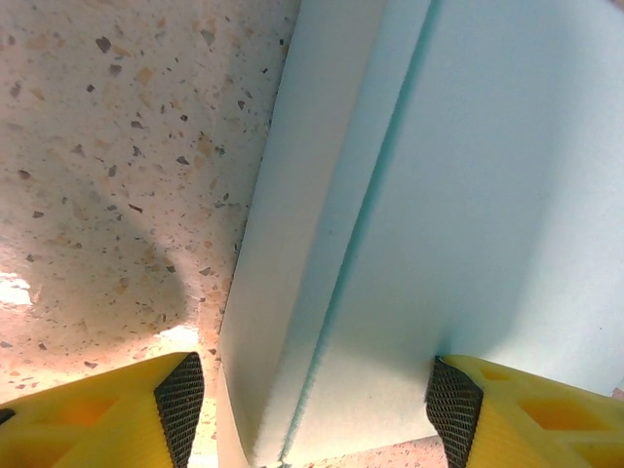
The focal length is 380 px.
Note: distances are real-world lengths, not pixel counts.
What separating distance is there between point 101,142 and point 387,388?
85mm

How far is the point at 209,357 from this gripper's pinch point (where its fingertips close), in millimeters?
36

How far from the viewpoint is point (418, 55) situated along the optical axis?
63mm

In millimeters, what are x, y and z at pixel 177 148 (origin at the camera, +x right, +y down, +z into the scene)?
(-30, -19, 84)

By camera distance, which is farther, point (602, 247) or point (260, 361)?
point (602, 247)

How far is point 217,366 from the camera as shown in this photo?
11.3cm

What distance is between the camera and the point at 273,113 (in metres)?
0.089

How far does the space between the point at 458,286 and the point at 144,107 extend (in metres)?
0.080

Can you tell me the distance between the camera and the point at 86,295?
0.292 feet

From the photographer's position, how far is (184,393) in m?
0.082

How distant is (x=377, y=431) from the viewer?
97mm

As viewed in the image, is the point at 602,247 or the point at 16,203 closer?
the point at 16,203

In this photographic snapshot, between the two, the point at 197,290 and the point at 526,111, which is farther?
the point at 197,290

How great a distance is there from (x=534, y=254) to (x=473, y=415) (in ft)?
0.165

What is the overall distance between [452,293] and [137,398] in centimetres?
7.0

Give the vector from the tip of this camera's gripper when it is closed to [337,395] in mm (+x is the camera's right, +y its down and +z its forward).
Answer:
(5, 2, -8)

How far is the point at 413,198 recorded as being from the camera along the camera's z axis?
76 millimetres

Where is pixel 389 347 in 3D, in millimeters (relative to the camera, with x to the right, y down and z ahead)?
(18, 26, 86)

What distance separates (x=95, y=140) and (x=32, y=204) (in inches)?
0.72

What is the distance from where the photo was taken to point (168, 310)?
99 millimetres

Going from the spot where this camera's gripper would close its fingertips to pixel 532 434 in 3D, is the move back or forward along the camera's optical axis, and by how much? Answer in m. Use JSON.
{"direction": "back", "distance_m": 0.037}

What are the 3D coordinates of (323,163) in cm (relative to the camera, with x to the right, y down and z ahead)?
(0.2, -1.2, 6.8)

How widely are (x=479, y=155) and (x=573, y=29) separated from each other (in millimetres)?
33

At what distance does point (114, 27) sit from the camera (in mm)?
71

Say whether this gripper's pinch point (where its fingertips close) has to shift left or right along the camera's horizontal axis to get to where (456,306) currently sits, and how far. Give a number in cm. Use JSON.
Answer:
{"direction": "right", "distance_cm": 3.4}
